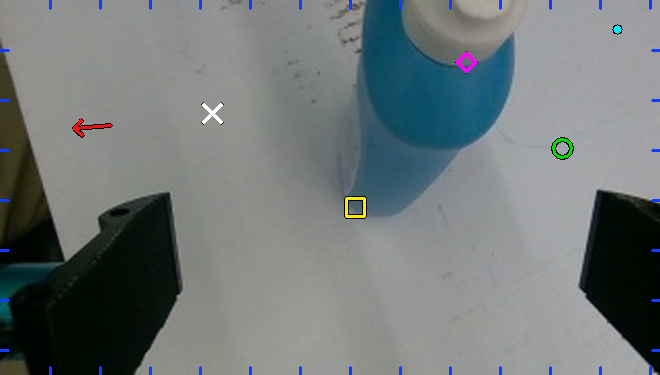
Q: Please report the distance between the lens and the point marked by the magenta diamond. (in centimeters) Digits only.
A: 12.9
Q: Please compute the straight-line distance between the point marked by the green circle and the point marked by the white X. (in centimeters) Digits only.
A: 24.5
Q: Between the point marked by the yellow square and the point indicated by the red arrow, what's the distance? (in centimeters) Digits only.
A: 19.5
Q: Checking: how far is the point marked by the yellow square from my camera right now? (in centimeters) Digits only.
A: 28.8
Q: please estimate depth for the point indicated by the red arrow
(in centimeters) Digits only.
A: 29.7
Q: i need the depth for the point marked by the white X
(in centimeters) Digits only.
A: 30.4
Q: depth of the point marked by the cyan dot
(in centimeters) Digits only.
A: 33.4
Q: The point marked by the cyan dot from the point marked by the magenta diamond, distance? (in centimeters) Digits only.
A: 28.5
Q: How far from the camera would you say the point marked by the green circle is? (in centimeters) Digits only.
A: 31.2
